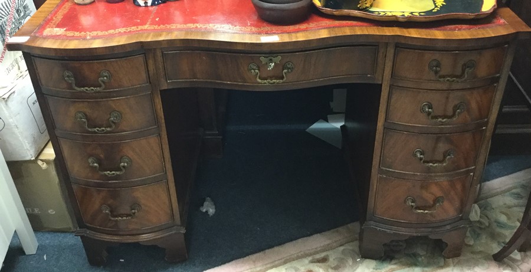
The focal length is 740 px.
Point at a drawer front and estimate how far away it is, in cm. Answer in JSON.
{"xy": [262, 74], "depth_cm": 183.9}
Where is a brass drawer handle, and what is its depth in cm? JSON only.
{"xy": [88, 89], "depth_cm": 183.2}
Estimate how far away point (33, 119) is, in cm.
216.7
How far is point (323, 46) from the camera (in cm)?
181.0
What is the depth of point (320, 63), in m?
1.83
